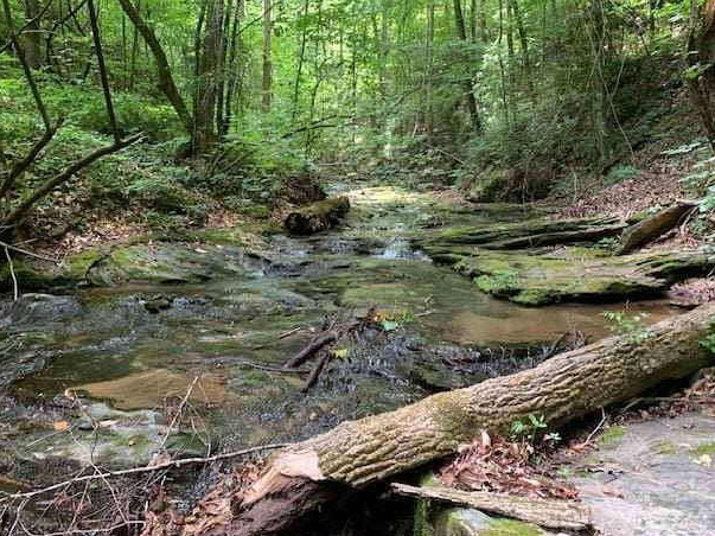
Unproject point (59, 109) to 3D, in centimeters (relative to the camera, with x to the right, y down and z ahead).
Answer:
(-563, -300, 990)

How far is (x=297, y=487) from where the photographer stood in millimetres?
2716

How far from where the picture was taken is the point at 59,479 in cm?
337

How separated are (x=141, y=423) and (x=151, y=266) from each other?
195 inches

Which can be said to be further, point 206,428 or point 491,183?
point 491,183

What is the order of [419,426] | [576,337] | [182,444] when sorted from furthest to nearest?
[576,337] → [182,444] → [419,426]

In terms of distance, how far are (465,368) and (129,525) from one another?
126 inches

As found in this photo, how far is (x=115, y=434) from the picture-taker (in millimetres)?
3872

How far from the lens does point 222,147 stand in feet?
42.1

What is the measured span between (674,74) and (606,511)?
14.4 metres

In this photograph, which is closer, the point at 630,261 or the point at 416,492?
the point at 416,492

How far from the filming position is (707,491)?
8.68ft

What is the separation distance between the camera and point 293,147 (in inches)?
507

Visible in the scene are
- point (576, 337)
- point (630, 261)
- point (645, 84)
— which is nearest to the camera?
point (576, 337)

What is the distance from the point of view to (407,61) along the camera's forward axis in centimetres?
1589

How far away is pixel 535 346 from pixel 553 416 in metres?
2.13

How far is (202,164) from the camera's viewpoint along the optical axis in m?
12.8

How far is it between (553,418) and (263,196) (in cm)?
1084

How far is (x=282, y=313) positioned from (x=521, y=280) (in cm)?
341

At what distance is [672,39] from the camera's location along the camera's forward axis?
1213 cm

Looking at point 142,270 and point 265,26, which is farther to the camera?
point 265,26

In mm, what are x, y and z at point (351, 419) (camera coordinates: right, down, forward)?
(-47, 1193, 4149)

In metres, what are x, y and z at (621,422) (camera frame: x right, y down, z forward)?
(1.81, 1.06, 3.60)
